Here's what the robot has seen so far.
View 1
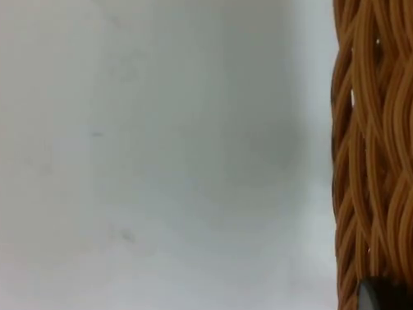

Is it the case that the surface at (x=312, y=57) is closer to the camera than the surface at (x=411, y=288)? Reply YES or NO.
NO.
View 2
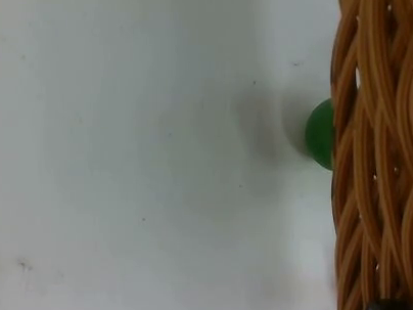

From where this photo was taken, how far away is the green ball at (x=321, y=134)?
0.360 metres.
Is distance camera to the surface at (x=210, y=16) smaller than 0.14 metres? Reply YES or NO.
NO.
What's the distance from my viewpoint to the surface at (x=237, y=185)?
0.349 metres.
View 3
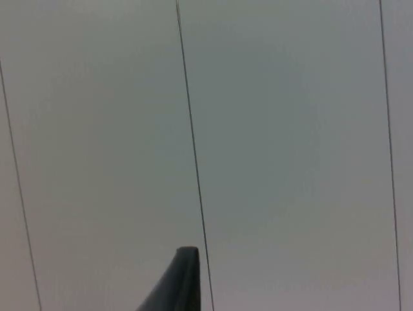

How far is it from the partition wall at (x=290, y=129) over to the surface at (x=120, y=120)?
0.226 metres.
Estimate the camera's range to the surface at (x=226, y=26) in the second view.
0.355 metres.
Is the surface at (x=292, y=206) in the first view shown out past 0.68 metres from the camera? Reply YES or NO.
NO.
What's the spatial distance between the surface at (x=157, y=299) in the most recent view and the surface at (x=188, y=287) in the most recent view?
0.014 metres.
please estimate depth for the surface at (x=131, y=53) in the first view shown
0.283 metres.
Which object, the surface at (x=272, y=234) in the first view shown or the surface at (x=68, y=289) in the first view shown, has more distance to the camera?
The surface at (x=272, y=234) in the first view shown.
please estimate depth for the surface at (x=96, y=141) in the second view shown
0.304 metres.
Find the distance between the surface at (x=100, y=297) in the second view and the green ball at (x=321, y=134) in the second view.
0.154 metres.
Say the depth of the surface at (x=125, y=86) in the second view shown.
0.316 metres.
